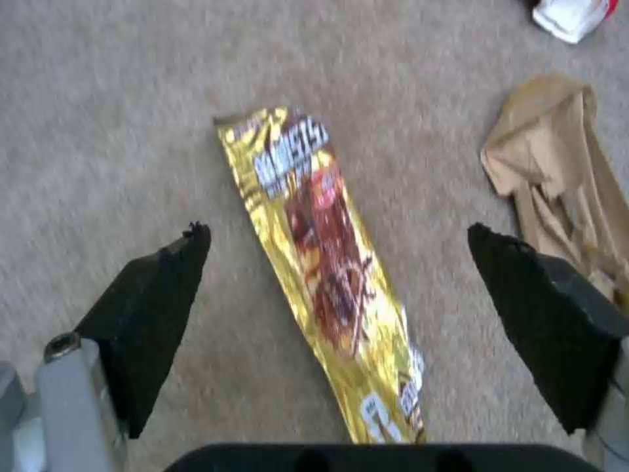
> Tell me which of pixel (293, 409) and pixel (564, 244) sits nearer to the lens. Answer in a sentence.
Of pixel (293, 409) and pixel (564, 244), the camera is closer to pixel (293, 409).
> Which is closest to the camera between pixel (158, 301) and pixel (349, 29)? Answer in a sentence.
Between pixel (158, 301) and pixel (349, 29), the one closer to the camera is pixel (158, 301).
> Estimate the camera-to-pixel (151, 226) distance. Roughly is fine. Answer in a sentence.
The camera is separated from pixel (151, 226) by 185 millimetres.
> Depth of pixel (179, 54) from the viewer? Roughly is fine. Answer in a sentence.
The range from the camera to pixel (179, 54) is 221 millimetres.
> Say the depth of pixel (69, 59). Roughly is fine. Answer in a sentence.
From the lens, pixel (69, 59) is about 198 millimetres away.
